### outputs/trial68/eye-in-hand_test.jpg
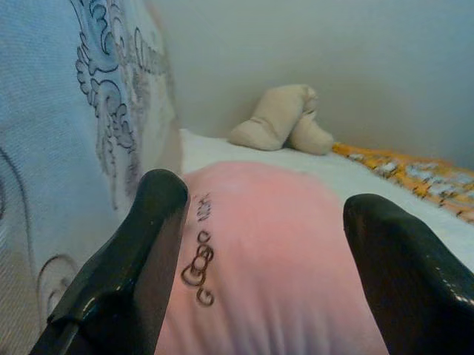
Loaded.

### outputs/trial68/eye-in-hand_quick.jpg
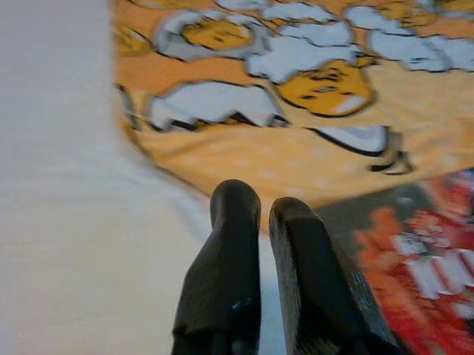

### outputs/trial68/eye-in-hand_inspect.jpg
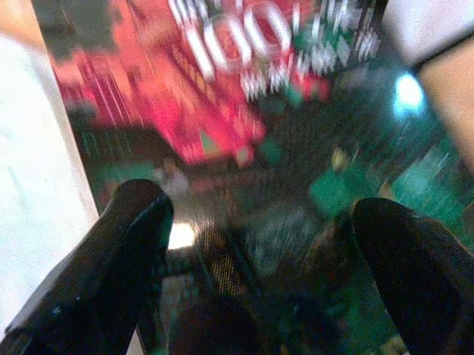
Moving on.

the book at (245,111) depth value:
11 cm.
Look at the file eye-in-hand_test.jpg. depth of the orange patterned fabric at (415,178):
119 cm.
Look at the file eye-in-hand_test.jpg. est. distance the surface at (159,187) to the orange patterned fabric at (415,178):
131 cm.
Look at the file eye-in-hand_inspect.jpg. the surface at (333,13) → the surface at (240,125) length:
7 cm.
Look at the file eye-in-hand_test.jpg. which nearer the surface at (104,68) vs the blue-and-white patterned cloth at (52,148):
The blue-and-white patterned cloth at (52,148).
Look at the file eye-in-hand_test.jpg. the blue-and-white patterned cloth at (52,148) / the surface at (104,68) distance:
10 cm.
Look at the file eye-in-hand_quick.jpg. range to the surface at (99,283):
20 cm.
